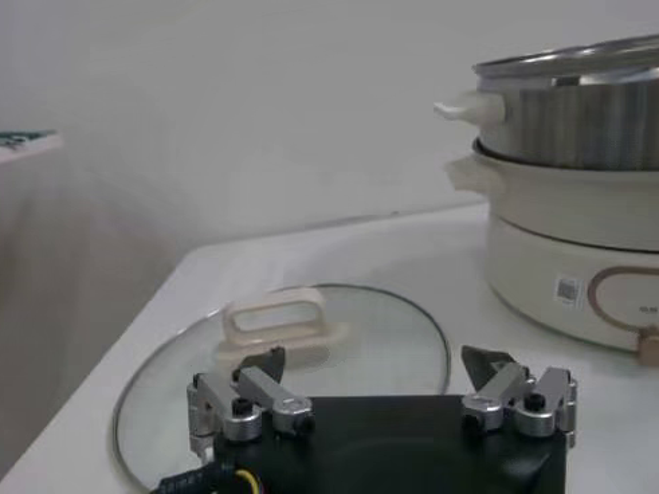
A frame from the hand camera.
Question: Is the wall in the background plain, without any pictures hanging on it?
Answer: Yes, the wall behind the table is plain.

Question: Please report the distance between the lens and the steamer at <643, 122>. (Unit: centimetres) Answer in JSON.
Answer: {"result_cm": 25.8}

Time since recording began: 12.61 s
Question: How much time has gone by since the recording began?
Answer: 12.61 s have gone by since the recording began.

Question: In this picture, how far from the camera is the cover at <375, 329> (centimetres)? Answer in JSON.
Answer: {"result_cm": 42.0}

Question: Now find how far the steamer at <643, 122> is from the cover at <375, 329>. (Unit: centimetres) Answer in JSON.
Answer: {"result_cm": 26.8}

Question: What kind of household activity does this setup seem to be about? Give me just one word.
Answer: Cooking

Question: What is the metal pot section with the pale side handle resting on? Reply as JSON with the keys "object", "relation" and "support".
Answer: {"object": "metal pot section", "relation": "on", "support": "cream electric cooker"}

